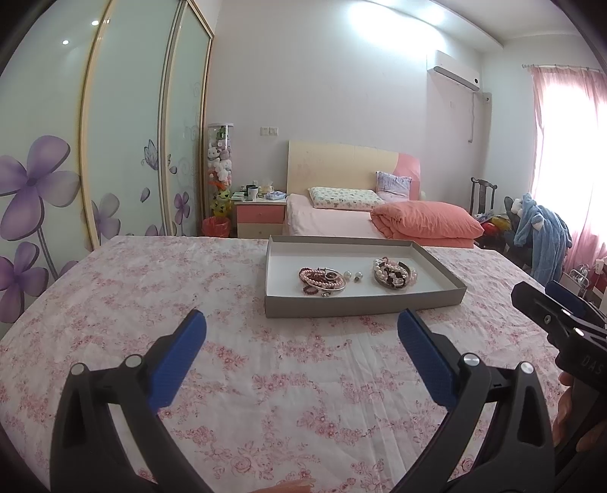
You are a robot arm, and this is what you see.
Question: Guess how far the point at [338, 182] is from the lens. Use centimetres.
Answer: 230.6 centimetres

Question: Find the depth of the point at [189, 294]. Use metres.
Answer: 0.319 metres

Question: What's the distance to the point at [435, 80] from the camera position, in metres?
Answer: 1.959 metres

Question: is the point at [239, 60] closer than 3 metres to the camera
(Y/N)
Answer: Y

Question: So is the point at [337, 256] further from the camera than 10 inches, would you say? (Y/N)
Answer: Y

